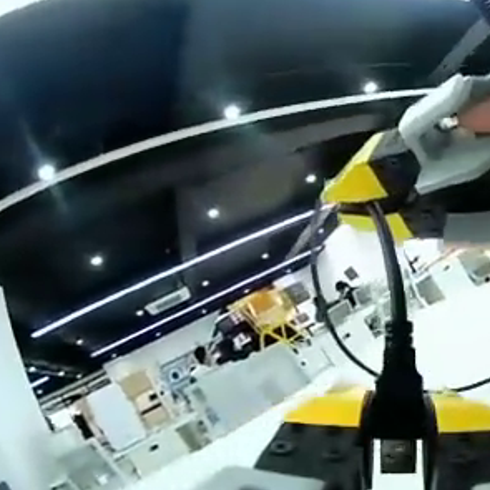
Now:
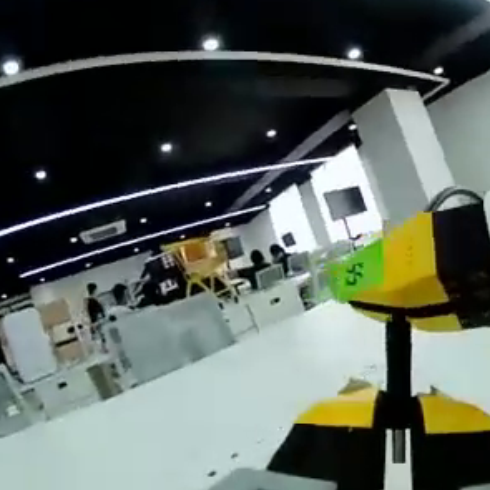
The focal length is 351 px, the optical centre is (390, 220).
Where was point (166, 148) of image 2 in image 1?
[214, 213]
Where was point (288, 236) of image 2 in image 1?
[349, 271]
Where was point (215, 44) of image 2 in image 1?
[236, 110]
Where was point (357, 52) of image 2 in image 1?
[373, 85]
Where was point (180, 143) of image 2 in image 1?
[226, 206]
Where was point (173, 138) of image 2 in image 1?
[218, 203]
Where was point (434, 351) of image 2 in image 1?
[459, 363]
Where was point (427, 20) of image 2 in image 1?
[431, 38]
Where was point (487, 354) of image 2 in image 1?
out of view
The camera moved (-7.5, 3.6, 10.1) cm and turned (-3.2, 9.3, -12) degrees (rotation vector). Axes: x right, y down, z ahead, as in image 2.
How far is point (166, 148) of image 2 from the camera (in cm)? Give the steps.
Same point in image 1: (214, 213)
Lens distortion: too large to triangulate
Depth ≈ 384.0 cm
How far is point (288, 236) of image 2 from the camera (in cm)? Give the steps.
Same point in image 1: (349, 271)
Lens distortion: small
Corrected for the turn = (349, 271) rotated by (3.2, -9.3, 12) degrees = (282, 237)
Disparity in x = 282 - 288 = -6 px, too small to triangulate
Depth ≈ 586.5 cm
